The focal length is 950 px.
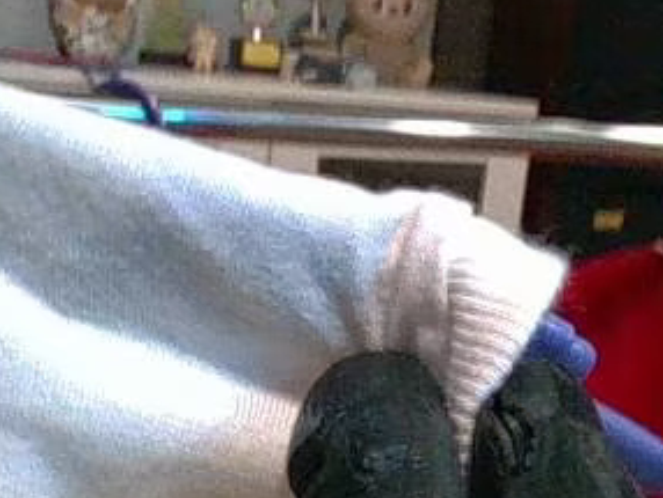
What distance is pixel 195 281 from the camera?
0.335 ft

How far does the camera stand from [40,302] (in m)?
0.108

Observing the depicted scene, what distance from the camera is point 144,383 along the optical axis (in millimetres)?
104

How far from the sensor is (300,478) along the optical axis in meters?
0.076

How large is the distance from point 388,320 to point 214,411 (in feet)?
0.077

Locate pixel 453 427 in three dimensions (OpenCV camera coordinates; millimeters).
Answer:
(10, 15, 77)

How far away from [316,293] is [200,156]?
1.9cm

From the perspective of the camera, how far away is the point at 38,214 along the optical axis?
10.5 cm

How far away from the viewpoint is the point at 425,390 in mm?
79

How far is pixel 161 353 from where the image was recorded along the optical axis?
105 millimetres

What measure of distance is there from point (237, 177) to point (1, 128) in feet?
0.087

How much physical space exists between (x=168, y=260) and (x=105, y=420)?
1.9 cm

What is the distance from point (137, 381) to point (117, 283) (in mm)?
11

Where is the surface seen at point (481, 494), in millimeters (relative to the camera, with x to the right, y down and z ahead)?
(12, 20, 75)

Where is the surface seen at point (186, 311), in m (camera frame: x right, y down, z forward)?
(-0.016, 0.007, 0.104)

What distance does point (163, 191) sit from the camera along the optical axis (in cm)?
10.0

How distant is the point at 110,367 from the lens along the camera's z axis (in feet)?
0.343

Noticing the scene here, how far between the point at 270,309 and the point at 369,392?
25mm
